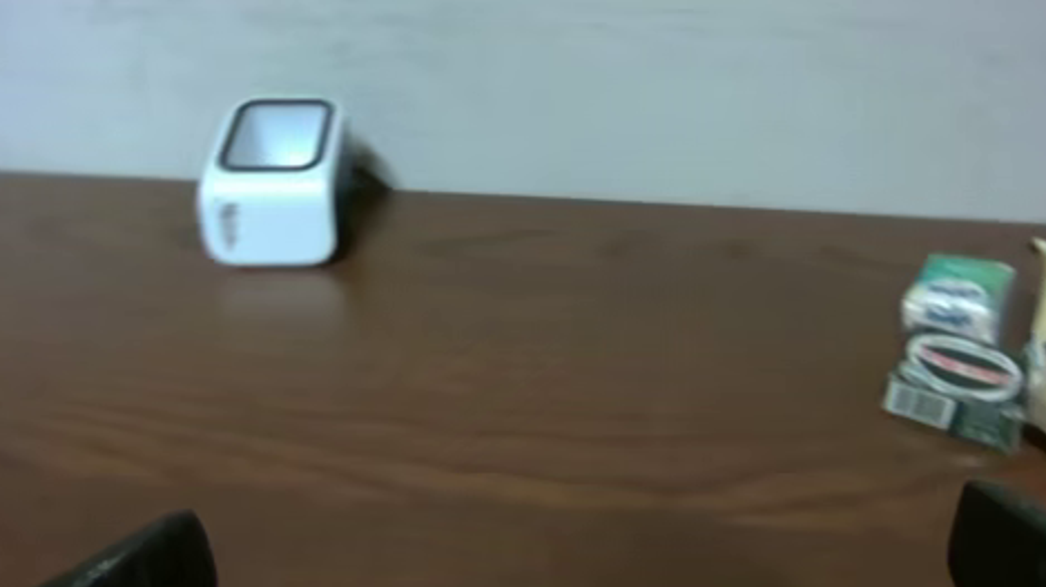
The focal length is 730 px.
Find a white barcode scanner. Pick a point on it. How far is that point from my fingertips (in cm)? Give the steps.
Where the fingertips would meet: at (562, 566), depth ≈ 9.5 cm
White barcode scanner: at (270, 181), depth ≈ 47.1 cm
Ahead = object depth − fingertip depth = 47.1 − 9.5 = 37.6 cm
Right of the fingertips ≈ -19.1 cm
Down from the fingertips ≈ -11.2 cm
Distance = √(ahead² + right² + down²) = √(37.6² + (-19.1)² + (-11.2)²) = 43.6 cm
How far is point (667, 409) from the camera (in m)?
0.384
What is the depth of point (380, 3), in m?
0.541
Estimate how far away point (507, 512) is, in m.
0.321
